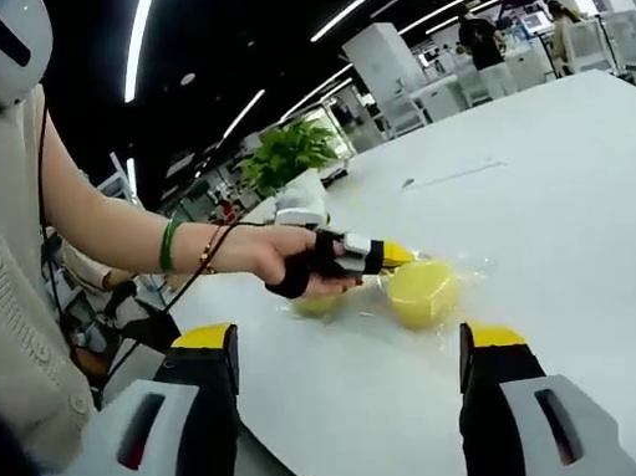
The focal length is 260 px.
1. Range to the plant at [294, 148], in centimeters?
89.1 cm
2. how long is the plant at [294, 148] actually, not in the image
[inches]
14.0 in
